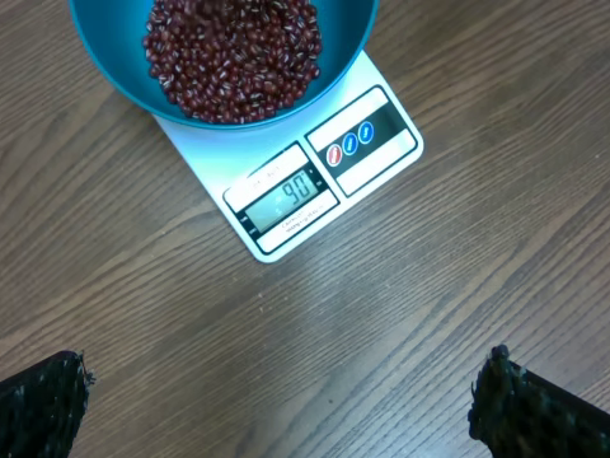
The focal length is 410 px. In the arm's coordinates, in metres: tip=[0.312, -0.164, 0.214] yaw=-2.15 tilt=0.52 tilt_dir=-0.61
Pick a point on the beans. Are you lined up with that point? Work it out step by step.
Beans: pixel (235, 57)
Spot straight below the gripper: (280, 292)
Gap right in the picture ≈ -0.032 m
Gap up in the picture ≈ 0.156 m
Picture right, in the arm's axes = (cos(yaw), sin(yaw)) = (cos(-2.15), sin(-2.15)) = (-0.547, -0.837)
Picture up, in the arm's axes = (-sin(yaw), cos(yaw)) = (0.837, -0.547)
Move = gap right × picture right + gap up × picture up = -0.032 × (-0.547, -0.837) + 0.156 × (0.837, -0.547) = (0.148, -0.059) m
Target = tip + move = (0.312, -0.164) + (0.148, -0.059) = (0.460, -0.223) m
Distance to move = √(0.148² + (-0.059)²) = 0.159 m
Lined up (within 0.02 m)? 0.159 ≥ 0.02, so no
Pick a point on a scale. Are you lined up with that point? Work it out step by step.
Scale: pixel (324, 178)
Spot straight below the gripper: (280, 292)
Gap right in the picture ≈ 0.031 m
Gap up in the picture ≈ 0.085 m
Picture right, in the arm's axes = (cos(yaw), sin(yaw)) = (cos(-2.15), sin(-2.15)) = (-0.547, -0.837)
Picture up, in the arm's axes = (-sin(yaw), cos(yaw)) = (0.837, -0.547)
Move = gap right × picture right + gap up × picture up = 0.031 × (-0.547, -0.837) + 0.085 × (0.837, -0.547) = (0.054, -0.072) m
Target = tip + move = (0.312, -0.164) + (0.054, -0.072) = (0.366, -0.236) m
Distance to move = √(0.054² + (-0.072)²) = 0.090 m
Lined up (within 0.02 m)? 0.090 ≥ 0.02, so no
